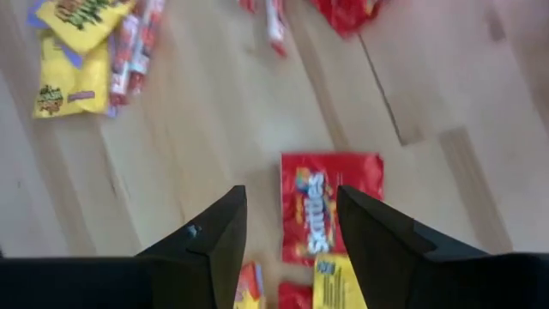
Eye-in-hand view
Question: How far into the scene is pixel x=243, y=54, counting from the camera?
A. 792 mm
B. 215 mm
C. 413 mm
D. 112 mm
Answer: B.

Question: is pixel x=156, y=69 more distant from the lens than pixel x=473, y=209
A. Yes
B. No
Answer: A.

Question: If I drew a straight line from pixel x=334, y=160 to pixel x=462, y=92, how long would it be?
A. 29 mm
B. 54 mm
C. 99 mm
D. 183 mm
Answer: C.

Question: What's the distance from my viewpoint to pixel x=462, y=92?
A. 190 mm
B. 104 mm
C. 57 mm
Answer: A.

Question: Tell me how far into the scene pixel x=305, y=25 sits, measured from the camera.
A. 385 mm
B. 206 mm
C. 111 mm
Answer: B.

